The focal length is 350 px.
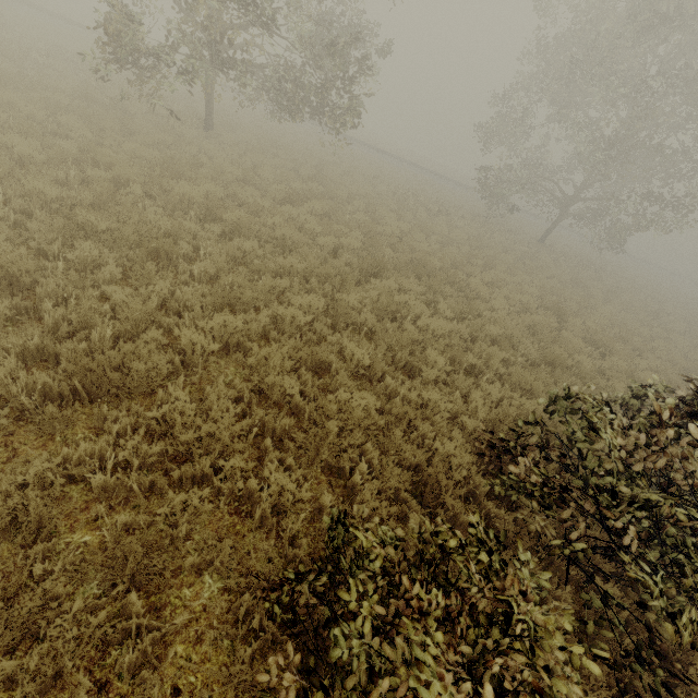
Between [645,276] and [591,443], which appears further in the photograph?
[645,276]

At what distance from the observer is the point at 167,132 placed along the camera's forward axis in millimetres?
12578

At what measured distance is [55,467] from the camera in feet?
10.7

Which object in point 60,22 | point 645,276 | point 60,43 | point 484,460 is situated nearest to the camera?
point 484,460

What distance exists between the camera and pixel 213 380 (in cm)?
504

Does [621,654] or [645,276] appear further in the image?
[645,276]

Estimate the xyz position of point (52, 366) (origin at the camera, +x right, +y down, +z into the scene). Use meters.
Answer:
(-3.66, 0.22, 4.31)

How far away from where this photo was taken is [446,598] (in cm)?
219

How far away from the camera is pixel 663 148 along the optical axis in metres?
17.0

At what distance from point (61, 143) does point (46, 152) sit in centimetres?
146

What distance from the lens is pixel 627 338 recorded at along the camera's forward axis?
43.1 ft

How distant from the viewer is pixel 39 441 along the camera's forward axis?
142 inches

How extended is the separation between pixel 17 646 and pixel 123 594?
646mm

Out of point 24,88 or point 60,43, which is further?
point 60,43

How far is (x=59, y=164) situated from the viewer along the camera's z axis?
26.0 feet

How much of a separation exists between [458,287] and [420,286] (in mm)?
1936

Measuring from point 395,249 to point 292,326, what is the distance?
7099 millimetres

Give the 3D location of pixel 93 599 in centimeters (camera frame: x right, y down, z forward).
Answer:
(-189, 185, 257)

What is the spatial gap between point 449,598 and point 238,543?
1931 mm

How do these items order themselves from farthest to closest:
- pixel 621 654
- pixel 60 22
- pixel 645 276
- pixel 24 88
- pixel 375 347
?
pixel 645 276 > pixel 60 22 > pixel 24 88 > pixel 375 347 > pixel 621 654

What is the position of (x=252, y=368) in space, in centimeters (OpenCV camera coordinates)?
(-150, 30, 541)

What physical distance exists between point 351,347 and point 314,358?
734 mm

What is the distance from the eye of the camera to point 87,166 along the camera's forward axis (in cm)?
858
